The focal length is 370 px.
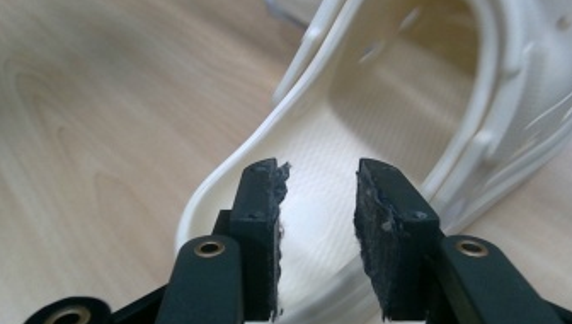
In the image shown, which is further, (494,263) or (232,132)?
(232,132)

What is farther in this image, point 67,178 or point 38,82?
point 38,82

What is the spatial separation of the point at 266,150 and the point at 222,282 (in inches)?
6.27

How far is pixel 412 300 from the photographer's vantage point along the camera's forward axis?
0.253 feet

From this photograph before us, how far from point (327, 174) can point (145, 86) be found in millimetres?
157

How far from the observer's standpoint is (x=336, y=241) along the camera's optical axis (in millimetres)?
187

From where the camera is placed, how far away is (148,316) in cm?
6.6

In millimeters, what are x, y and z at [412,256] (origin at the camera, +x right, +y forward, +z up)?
(26, 74, -19)

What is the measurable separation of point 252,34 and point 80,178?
0.530 ft

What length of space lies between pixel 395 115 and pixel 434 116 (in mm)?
23

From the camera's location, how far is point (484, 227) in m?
0.181

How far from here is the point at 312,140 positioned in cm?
22.2

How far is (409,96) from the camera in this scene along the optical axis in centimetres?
22.8

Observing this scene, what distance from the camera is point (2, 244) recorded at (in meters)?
0.218

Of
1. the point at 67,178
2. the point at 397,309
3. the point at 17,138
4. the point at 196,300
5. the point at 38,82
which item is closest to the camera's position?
the point at 196,300

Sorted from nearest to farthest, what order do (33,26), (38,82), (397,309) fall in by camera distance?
(397,309), (38,82), (33,26)

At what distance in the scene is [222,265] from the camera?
0.217ft

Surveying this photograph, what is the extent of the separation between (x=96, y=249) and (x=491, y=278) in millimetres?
205

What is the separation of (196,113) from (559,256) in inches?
8.63

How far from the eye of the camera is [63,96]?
0.931 feet

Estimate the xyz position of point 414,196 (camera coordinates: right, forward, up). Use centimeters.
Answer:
(2.9, 8.2, -0.8)

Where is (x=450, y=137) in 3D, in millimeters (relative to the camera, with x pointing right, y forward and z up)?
(94, 212, 14)

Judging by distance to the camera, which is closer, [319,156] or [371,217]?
[371,217]
